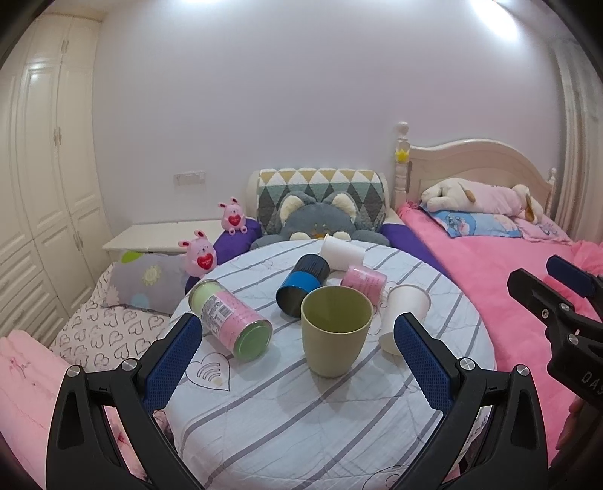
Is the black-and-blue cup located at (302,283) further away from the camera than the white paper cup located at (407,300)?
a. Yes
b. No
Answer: a
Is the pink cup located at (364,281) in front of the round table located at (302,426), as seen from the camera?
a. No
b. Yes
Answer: a
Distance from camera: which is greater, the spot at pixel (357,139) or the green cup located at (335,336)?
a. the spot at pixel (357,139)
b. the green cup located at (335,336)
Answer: a
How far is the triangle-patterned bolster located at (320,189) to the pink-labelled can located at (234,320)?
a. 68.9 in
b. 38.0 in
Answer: b
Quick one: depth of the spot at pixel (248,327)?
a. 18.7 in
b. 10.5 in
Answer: b
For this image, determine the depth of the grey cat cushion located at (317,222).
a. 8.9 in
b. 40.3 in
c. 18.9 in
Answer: b
